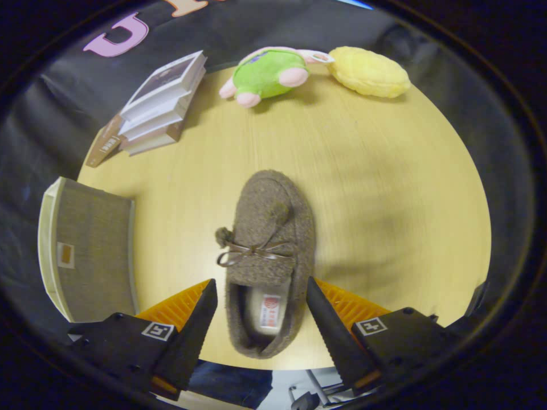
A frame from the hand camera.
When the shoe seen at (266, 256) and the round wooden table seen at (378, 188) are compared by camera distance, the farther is the round wooden table.
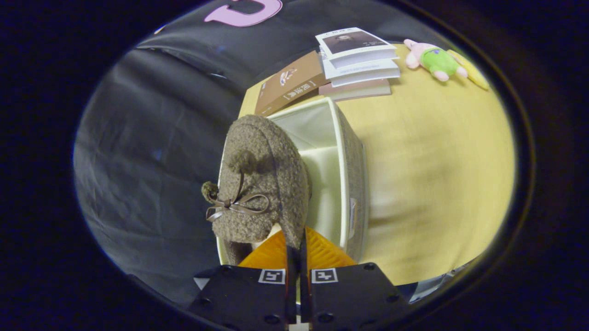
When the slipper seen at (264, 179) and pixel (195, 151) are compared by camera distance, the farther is pixel (195, 151).
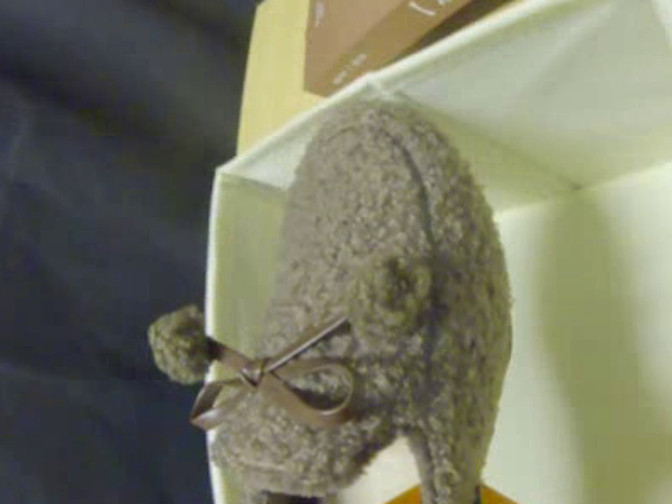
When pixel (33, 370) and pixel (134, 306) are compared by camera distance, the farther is pixel (134, 306).
